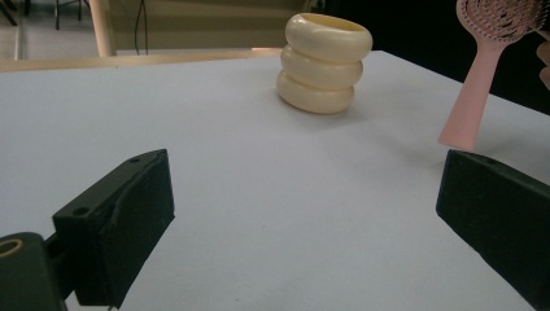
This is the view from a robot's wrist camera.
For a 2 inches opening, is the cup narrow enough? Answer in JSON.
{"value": false}
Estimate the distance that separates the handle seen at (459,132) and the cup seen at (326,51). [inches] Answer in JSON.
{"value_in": 6.2}
